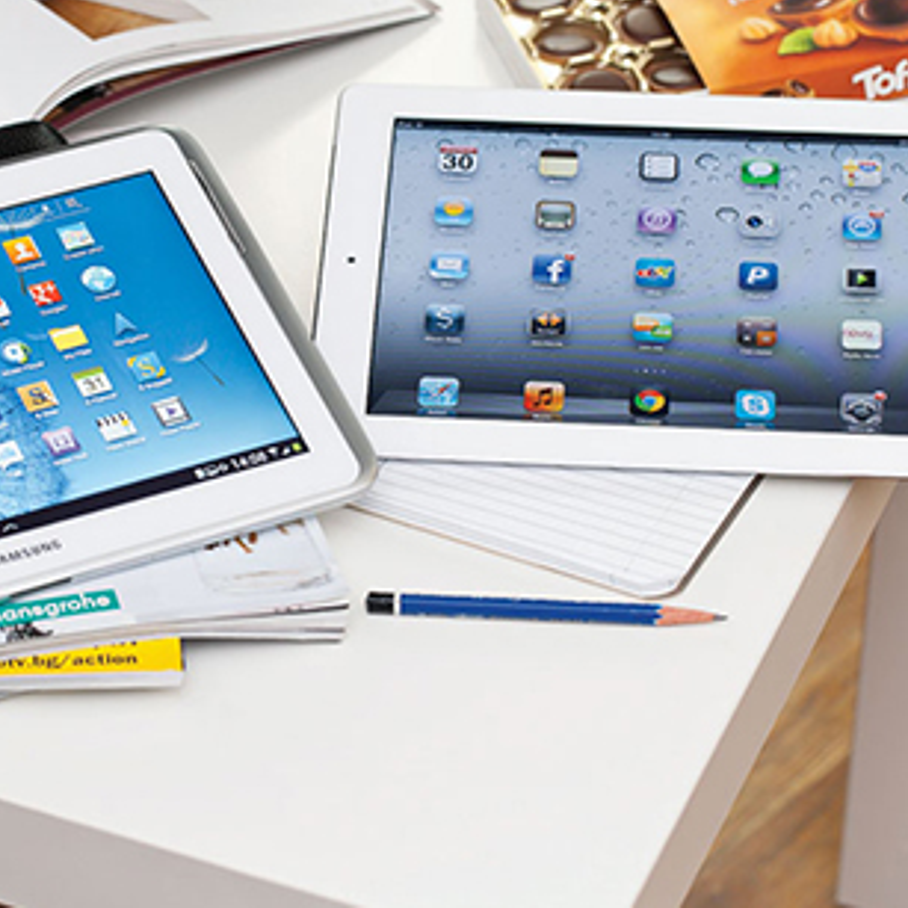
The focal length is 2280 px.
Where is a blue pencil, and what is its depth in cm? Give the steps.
Pixel: (527, 607)
Endpoints: (368, 601), (723, 616)
Apparent size = √((723 - 368)² + (616 - 601)²) = 355 px
True size ≈ 12.1 cm
Depth = focal length × true size / apparent size = 2280 × 12.1 / 355 = 77.7 cm
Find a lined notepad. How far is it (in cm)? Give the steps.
Pixel: (569, 516)
Endpoints: (362, 498), (717, 530)
Apparent size = √((717 - 362)² + (530 - 498)²) = 356 px
True size ≈ 12.6 cm
Depth = focal length × true size / apparent size = 2280 × 12.6 / 356 = 80.7 cm
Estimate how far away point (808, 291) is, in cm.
83.5
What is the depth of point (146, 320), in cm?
81.0
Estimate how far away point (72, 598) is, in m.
0.76
